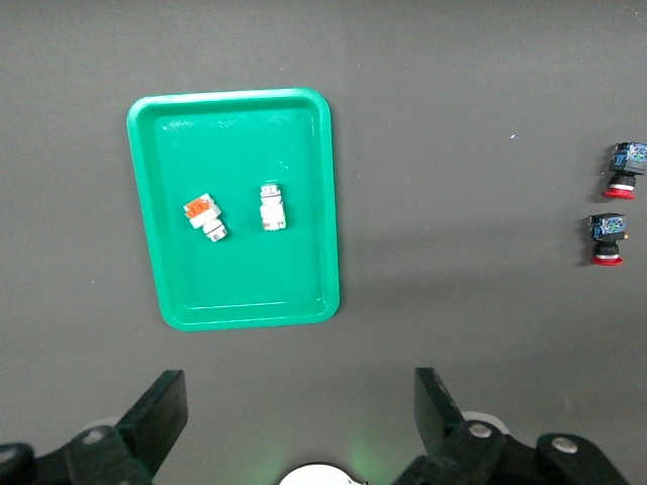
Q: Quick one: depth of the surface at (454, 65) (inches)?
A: That's 20.8in.
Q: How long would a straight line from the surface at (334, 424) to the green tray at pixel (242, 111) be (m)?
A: approx 0.528m
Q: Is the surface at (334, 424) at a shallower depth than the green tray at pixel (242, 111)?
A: No
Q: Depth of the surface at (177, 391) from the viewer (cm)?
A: Maybe 14.4cm.
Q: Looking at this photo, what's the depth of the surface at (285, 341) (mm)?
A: 626mm.
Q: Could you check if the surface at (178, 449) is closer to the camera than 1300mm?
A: Yes
